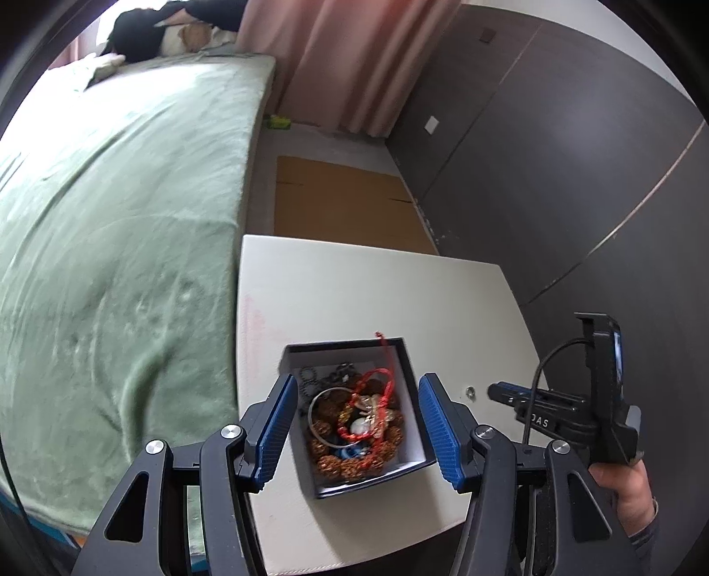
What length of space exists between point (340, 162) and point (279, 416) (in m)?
1.44

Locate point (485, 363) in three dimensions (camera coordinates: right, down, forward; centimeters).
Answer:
(17.4, 7.5, 33.6)

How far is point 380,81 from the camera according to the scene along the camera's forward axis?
1126 millimetres

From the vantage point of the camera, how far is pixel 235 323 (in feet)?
0.84

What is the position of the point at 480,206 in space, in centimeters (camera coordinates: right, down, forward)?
(47.0, -38.8, 91.3)

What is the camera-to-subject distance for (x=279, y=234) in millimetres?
908

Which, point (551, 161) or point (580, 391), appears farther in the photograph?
point (551, 161)

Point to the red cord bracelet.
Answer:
[370,405]

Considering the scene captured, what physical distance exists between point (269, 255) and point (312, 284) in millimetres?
61

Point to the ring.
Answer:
(469, 392)

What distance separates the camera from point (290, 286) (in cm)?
29.0

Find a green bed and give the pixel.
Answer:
[111, 222]

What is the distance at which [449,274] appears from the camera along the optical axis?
15.71 inches

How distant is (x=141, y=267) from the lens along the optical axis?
0.23m

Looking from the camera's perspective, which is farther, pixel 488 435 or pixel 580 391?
pixel 580 391

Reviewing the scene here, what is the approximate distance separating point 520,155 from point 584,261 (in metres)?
0.43

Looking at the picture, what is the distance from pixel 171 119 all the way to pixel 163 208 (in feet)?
1.11

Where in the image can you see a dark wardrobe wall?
[576,177]

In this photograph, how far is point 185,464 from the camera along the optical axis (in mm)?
61

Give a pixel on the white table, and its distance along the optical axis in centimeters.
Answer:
(355, 293), 31.8 centimeters

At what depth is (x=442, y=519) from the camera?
20.8cm

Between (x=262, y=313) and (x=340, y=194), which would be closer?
(x=262, y=313)
